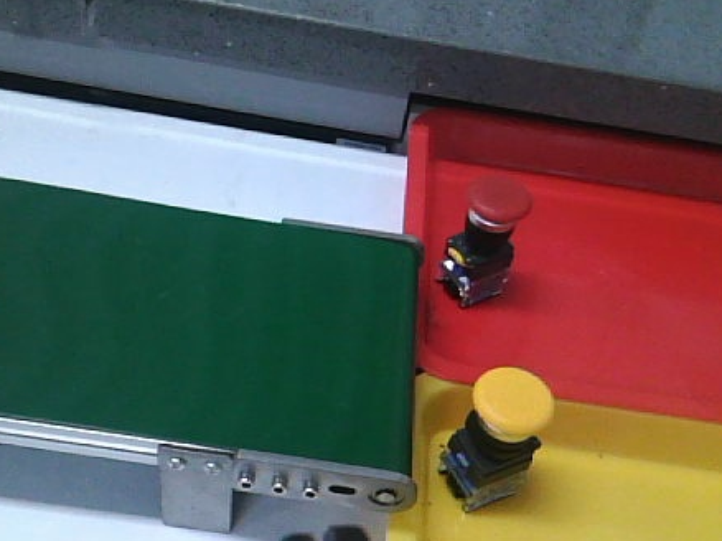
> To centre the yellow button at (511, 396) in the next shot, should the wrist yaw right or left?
right
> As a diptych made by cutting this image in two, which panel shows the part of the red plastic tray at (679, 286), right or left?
right
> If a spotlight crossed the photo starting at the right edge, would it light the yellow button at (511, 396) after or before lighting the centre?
before
